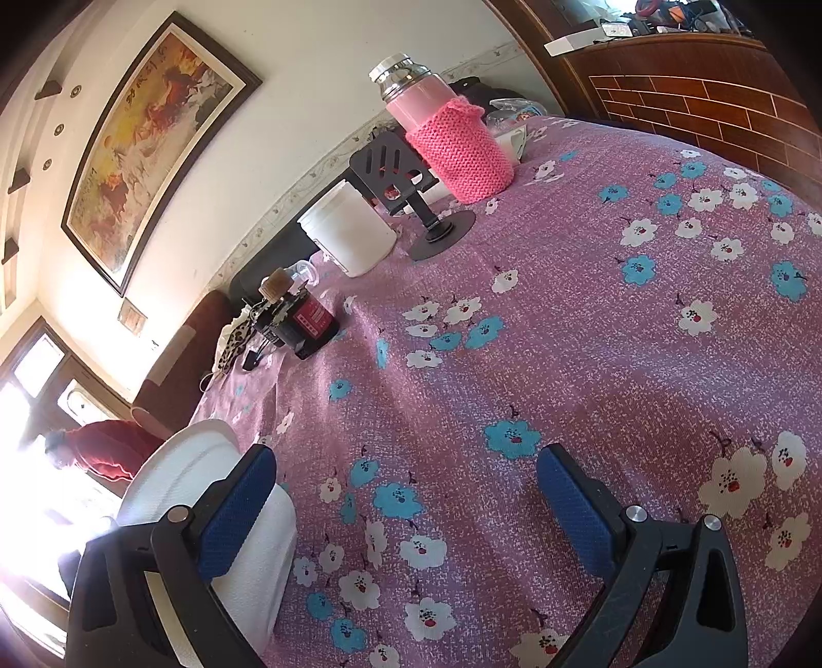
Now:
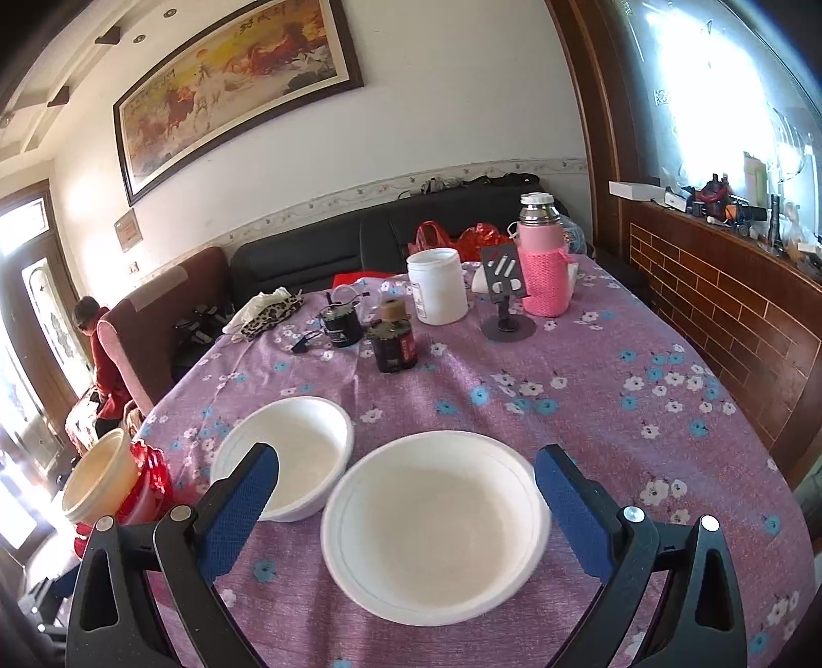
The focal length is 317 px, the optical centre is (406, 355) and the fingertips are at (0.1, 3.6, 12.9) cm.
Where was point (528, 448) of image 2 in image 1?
[435, 432]
